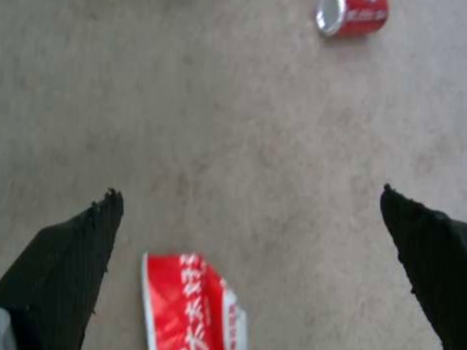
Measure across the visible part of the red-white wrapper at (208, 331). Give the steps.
True size: about 9.6 cm
Edge pixels: (147, 337), (246, 328)
Apparent size = sqrt((246 - 147)^2 + (337 - 328)^2) = 99 px
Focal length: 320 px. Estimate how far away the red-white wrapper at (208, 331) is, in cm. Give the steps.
Distance = focal length * true size / apparent size = 320 * 9.6 / 99 = 31.0 cm
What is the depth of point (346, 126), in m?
0.525
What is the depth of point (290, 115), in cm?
47.0
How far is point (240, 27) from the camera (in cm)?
45.1
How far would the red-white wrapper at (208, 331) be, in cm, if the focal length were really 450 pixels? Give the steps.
Distance = focal length * true size / apparent size = 450 * 9.6 / 99 = 43.6 cm
